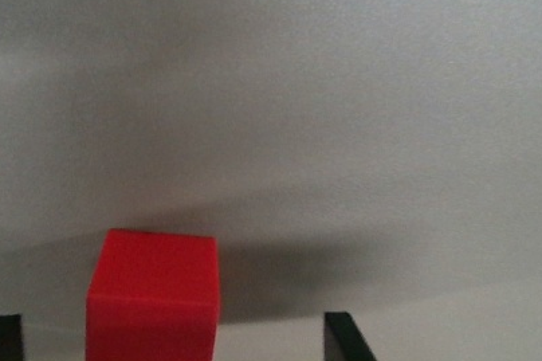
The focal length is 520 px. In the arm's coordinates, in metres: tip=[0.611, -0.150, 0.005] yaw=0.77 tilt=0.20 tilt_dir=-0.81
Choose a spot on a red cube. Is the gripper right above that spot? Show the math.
Red cube: at (152, 314)
Spot straight below the gripper: (174, 324)
Gap right in the picture ≈ -0.004 m
Gap up in the picture ≈ 0.019 m
Picture right, in the arm's axes = (cos(yaw), sin(yaw)) = (cos(0.77), sin(0.77)) = (0.718, 0.696)
Picture up, in the arm's axes = (-sin(yaw), cos(yaw)) = (-0.696, 0.718)
Move = gap right * picture right + gap up * picture up = -0.004 * (0.718, 0.696) + 0.019 * (-0.696, 0.718) = (-0.016, 0.011) m
New position = tip + move = (0.611, -0.150) + (-0.016, 0.011) = (0.595, -0.139) m
Distance to move = sqrt((-0.016)^2 + 0.011^2) = 0.019 m
Lined up (within 0.02 m)? 0.019 < 0.02, so yes
